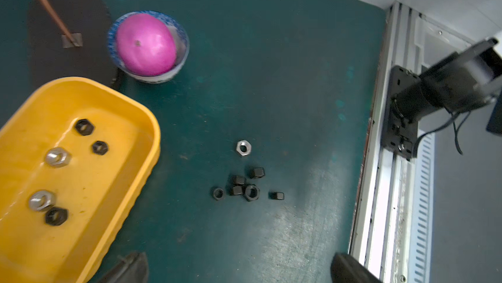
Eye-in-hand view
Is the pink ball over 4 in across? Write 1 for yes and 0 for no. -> 0
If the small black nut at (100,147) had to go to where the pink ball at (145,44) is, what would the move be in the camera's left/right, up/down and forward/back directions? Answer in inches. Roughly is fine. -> right 3 in; up 5 in; back 1 in
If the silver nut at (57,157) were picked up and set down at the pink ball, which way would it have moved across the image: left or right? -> right
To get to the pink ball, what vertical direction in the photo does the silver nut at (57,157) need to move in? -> up
